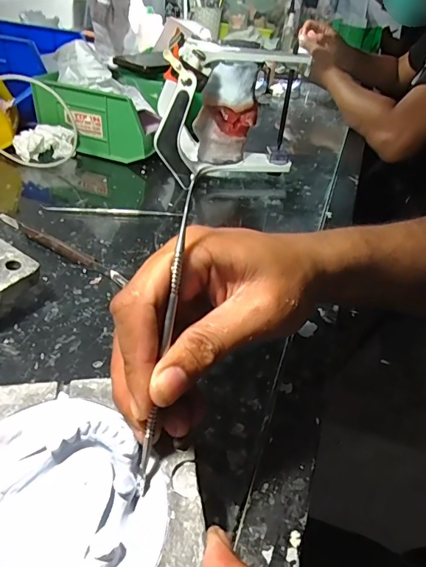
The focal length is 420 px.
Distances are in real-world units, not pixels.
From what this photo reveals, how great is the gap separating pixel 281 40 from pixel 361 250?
5.107 ft

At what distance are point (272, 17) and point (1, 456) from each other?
1.910 metres

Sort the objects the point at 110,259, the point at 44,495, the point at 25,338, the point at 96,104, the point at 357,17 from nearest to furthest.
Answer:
the point at 44,495 < the point at 25,338 < the point at 110,259 < the point at 96,104 < the point at 357,17

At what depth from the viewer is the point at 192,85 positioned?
1.395 ft

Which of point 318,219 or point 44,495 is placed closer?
point 44,495

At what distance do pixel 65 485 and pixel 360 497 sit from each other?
1139mm

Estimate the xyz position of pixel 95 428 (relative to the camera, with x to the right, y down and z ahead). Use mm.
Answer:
(-55, 67, 194)

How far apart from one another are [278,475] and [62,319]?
0.634 ft

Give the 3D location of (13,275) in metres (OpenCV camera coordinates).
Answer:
(-0.144, -0.006, 0.301)

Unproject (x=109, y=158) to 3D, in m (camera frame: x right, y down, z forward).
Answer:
(-0.145, -0.174, 0.580)

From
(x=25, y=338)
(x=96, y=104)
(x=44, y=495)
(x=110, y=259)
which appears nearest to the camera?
(x=44, y=495)

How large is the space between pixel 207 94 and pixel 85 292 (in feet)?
0.922

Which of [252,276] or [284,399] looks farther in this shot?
[284,399]

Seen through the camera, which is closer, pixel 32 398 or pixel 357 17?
pixel 32 398

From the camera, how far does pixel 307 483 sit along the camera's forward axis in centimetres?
23.4

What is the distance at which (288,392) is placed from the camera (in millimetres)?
285

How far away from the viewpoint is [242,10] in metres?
1.512

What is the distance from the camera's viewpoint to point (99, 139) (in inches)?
22.37

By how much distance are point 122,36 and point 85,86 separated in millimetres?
221

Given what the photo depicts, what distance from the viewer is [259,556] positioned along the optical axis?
0.204m

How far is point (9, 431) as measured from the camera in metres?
0.199

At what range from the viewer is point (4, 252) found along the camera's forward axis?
0.313 metres

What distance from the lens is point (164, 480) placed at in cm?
18.5
